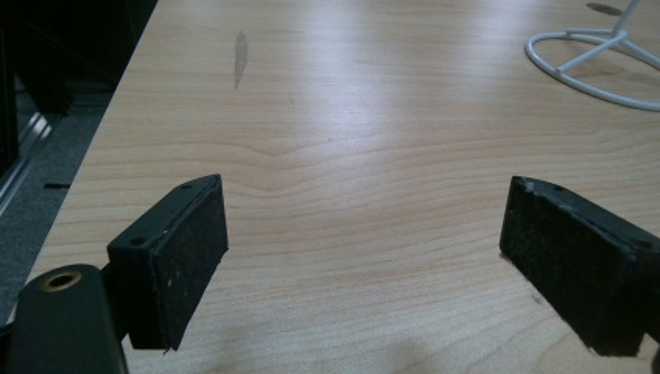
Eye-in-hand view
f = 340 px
Input: Does the spot at pixel (312, 312) or the spot at pixel (201, 195) sit farther from the camera? Tell me briefly.
Output: the spot at pixel (312, 312)
Input: Looking from the camera, how much further away is the spot at pixel (572, 83) than the spot at pixel (313, 317), in centimetres? Tell me briefly.
Output: The spot at pixel (572, 83) is farther by 14.9 cm.
Input: camera to the spot at pixel (287, 349) distance pls
In centimetres, please. Tell me briefly.
Output: It's roughly 11.2 cm from the lens.
Input: Is the spot at pixel (322, 119) more distant from the camera than 8.7 cm?
Output: yes
Input: Quick sanity check: the spot at pixel (478, 45) more than 78 cm out from the camera?
Output: no
Input: Give the 3D distance separating the spot at pixel (287, 349) and the spot at pixel (201, 195). In centimetres, please. Tell me briefly.
Output: 6.2 cm
